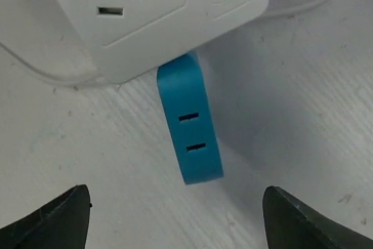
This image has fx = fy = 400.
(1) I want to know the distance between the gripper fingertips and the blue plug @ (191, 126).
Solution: The blue plug @ (191, 126) is 2.9 cm away.
